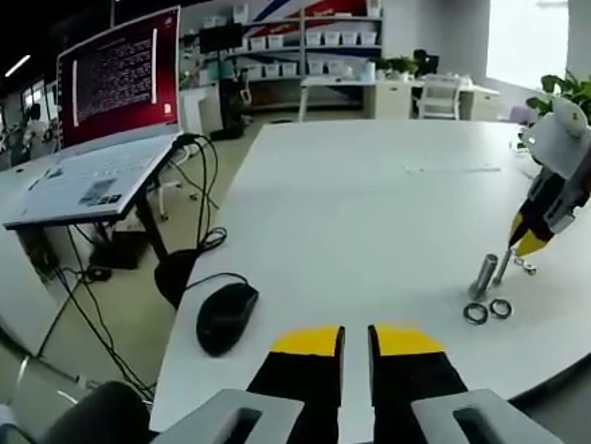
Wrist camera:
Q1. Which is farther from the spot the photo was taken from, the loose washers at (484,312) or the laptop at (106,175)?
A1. laptop

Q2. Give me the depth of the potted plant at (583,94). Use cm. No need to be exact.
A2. 53

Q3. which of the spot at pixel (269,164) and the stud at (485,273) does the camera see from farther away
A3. spot at pixel (269,164)

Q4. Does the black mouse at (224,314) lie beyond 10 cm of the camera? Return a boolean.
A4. true

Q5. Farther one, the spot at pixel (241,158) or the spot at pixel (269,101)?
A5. spot at pixel (269,101)

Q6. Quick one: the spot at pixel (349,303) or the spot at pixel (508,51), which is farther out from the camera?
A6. spot at pixel (508,51)

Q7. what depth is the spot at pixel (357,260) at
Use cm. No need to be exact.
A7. 43

